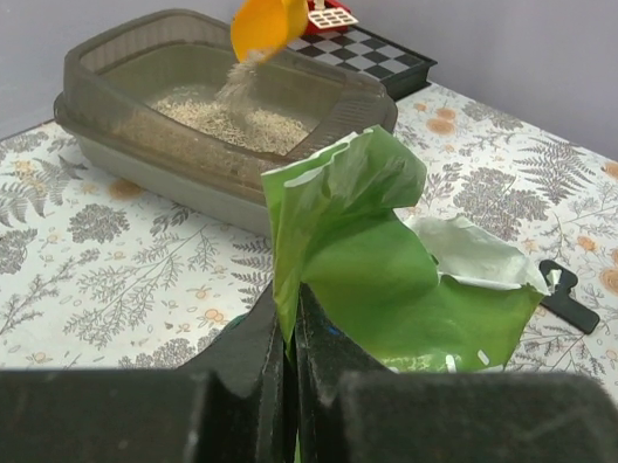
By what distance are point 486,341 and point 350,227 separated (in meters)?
0.080

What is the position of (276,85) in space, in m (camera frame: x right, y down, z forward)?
(-0.044, -0.197, 0.621)

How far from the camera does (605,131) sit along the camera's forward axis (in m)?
0.667

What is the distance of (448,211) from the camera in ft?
1.726

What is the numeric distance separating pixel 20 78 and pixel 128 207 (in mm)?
251

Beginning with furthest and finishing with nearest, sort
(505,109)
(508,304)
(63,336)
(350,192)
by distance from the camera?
(505,109), (63,336), (508,304), (350,192)

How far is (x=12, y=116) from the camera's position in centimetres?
57.8

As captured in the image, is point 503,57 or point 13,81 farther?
point 503,57

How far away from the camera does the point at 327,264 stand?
6.37 inches

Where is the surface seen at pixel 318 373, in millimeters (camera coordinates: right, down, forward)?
(2, 23, 75)

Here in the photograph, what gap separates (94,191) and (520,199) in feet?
1.622

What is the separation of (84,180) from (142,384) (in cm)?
54.3

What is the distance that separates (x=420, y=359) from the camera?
186 mm

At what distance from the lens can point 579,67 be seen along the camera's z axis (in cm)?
64.8

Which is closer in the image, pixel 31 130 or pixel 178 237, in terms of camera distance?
pixel 178 237

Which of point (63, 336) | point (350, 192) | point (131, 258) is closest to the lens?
point (350, 192)

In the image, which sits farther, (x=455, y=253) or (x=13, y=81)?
(x=13, y=81)

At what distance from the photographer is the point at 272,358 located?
8.8 centimetres

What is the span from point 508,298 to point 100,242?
0.386m

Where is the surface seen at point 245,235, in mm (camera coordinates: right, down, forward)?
(-66, 4, 473)

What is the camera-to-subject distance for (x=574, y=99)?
673mm

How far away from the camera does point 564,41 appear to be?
645 mm

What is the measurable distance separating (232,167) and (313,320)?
0.327 metres
